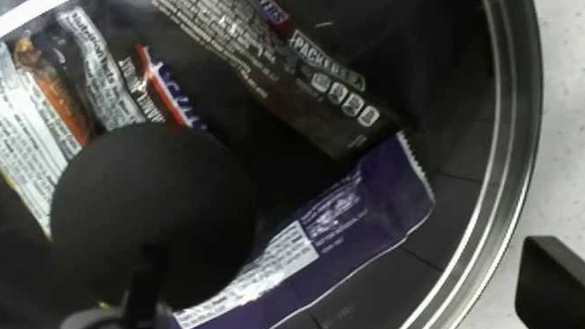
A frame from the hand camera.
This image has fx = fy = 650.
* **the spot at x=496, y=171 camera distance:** 10.5 inches
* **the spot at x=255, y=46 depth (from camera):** 9.9 inches
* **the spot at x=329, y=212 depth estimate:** 11.1 inches
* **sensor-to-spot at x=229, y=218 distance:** 6.8 inches
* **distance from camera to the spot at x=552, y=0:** 12.0 inches
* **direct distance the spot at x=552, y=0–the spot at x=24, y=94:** 9.0 inches
